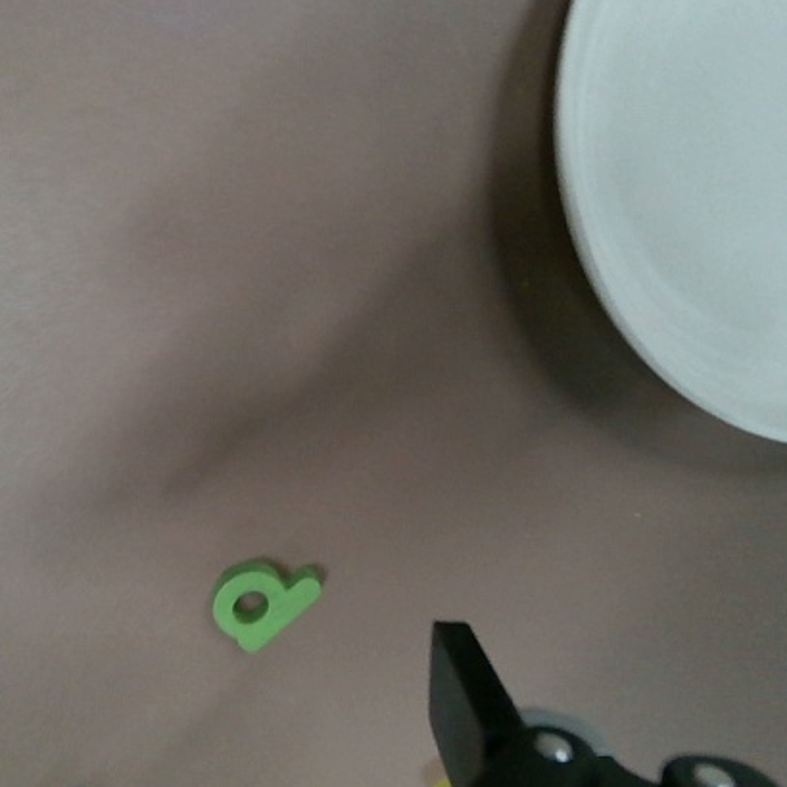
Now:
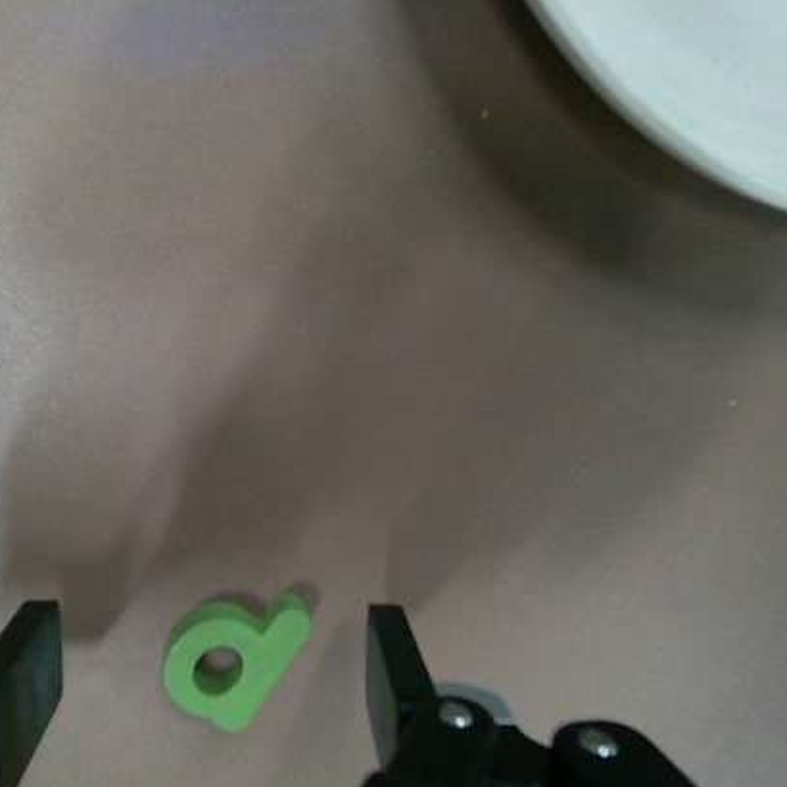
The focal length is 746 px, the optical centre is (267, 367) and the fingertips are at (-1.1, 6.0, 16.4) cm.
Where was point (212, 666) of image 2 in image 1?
[244, 604]
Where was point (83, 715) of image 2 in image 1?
[146, 616]
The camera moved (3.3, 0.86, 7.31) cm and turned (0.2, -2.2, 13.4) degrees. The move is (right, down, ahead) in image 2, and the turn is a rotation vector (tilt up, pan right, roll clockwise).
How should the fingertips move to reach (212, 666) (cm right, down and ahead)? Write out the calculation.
In image 1: (244, 604)
Lens distortion: small
With the camera's turn undone = (244, 604) rotated by (-0.2, 2.2, -13.4) degrees = (328, 603)
Parallax in x = 328 − 212 = 116 px
Pixels from centre = 328 − 267 = 61 px
Depth = (focal length × move right − pixels from centre × move ahead) / parallax = (746 × 3.3 − 61 × 7.31) / 116 = (2461.8 − 445.91) / 116 = 2015.89 / 116 = 17.4 cm
Right of the camera = (x − centre x) × depth / focal length = (212 − 267) × 17.4 / 746 = -1.3 cm
Down from the camera = (y − centre y) × depth / focal length = (666 − 367) × 17.4 / 746 = 7.0 cm
From the fingertips = (right, down, depth) − fingertips = (-1.3, 7.0, 17.4) − (-1.1, 6.0, 16.4) = (-0.2, 1.0, 1.0) cm
Would the fingertips close on that exact spot? maybe
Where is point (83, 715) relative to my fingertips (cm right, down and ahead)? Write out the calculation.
In image 1: (146, 616)
Lens distortion: small
With the camera's turn undone = (146, 616) rotated by (-0.2, 2.2, -13.4) degrees = (236, 636)
Parallax in x = 236 − 83 = 153 px
Pixels from centre = 236 − 267 = -31 px
Depth = (focal length × move right − pixels from centre × move ahead) / parallax = (746 × 3.3 − (-31) × 7.31) / 153 = (2461.8 − (-226.61)) / 153 = 2688.41 / 153 = 17.6 cm
Right of the camera = (x − centre x) × depth / focal length = (83 − 267) × 17.6 / 746 = -4.3 cm
Down from the camera = (y − centre y) × depth / focal length = (715 − 367) × 17.6 / 746 = 8.2 cm
From the fingertips = (right, down, depth) − fingertips = (-4.3, 8.2, 17.6) − (-1.1, 6.0, 16.4) = (-3.2, 2.2, 1.2) cm
Would the fingertips close on that exact spot? no
